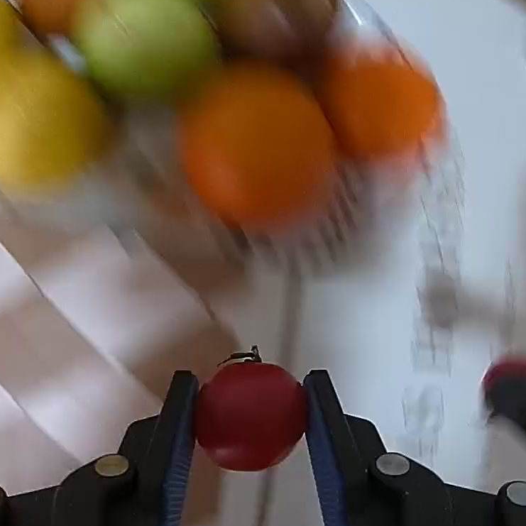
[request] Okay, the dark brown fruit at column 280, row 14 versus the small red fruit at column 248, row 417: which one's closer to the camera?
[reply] the small red fruit
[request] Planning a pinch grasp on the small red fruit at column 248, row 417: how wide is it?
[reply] ~3.0 cm
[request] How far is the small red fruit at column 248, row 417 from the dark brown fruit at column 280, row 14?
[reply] ~15.1 cm
